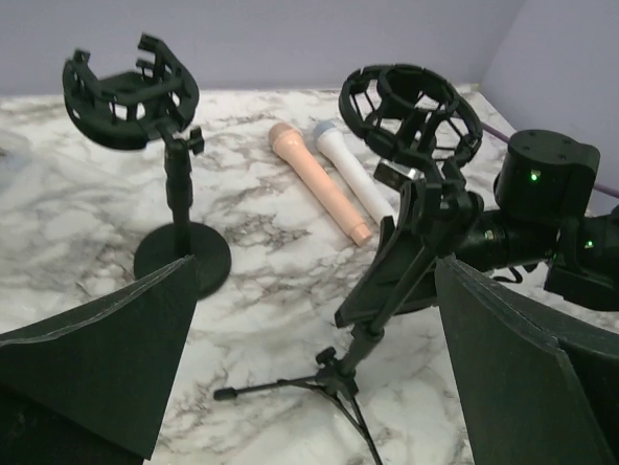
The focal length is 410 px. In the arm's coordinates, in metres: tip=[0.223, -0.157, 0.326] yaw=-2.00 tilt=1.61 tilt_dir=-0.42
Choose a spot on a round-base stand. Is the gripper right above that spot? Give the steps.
Round-base stand: at (157, 250)
Going straight down, the gripper lands at: (243, 459)
Gap right in the image ≈ -0.130 m
Gap up in the image ≈ 0.200 m
Image right, in the arm's axes = (cos(yaw), sin(yaw)) = (cos(-2.00), sin(-2.00)) = (-0.416, -0.909)
Image up, in the arm's axes = (-sin(yaw), cos(yaw)) = (0.909, -0.416)
Move = gap right · image right + gap up · image up = -0.130 · (-0.416, -0.909) + 0.200 · (0.909, -0.416) = (0.236, 0.035) m
New position = tip + move = (0.223, -0.157) + (0.236, 0.035) = (0.459, -0.122) m
Length of the move = √(0.236² + 0.035²) = 0.239 m
Lined up (within 0.02 m)? 0.239 ≥ 0.02, so no
